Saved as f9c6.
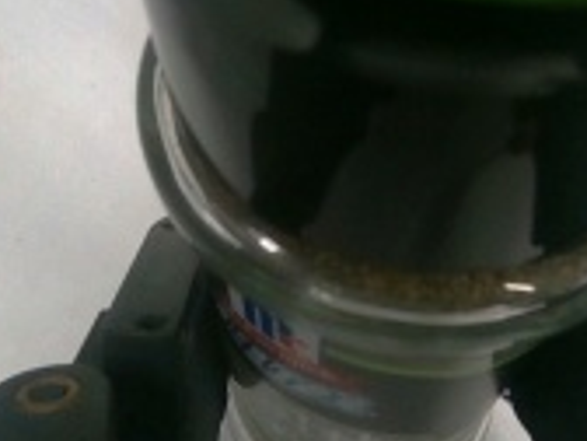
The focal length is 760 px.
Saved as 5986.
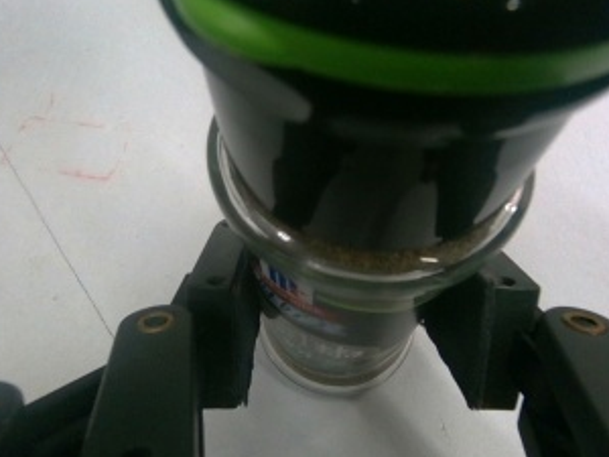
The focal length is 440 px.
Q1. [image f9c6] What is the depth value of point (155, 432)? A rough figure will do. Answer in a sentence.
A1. The camera sees point (155, 432) at a depth of 3 inches.

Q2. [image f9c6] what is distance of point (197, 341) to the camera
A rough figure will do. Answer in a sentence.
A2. Point (197, 341) sits 3 inches from the camera.

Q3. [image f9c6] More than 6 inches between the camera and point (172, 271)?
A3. no

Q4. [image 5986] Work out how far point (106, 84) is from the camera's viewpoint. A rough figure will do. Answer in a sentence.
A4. Measured from the camera, point (106, 84) is 7 inches away.

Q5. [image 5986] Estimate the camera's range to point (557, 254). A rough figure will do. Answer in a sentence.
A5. The camera sees point (557, 254) at a depth of 5 inches.

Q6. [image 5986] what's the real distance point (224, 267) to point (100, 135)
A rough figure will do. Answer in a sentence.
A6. Going straight from point (224, 267) to point (100, 135) covers 5 inches.

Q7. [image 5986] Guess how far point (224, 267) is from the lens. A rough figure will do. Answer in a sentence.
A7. The range from the camera to point (224, 267) is 3 inches.

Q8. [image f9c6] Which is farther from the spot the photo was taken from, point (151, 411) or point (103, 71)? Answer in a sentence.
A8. Depth comparison of point (151, 411) and point (103, 71): the farther is point (103, 71).

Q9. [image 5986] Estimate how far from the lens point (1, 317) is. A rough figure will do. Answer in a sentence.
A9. From the lens, point (1, 317) is about 5 inches away.

